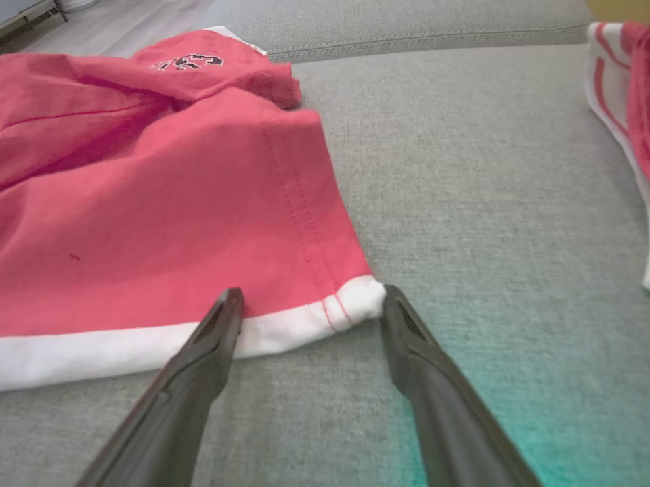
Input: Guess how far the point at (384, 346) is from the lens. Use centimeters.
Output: around 9.5 cm
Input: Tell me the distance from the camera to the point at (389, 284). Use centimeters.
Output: around 11.1 cm
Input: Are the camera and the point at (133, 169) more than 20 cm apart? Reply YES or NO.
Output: NO
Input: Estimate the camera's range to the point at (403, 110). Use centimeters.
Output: around 18.7 cm
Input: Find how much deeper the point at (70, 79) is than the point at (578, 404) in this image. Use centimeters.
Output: around 8.1 cm
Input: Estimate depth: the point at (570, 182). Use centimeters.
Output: around 13.8 cm
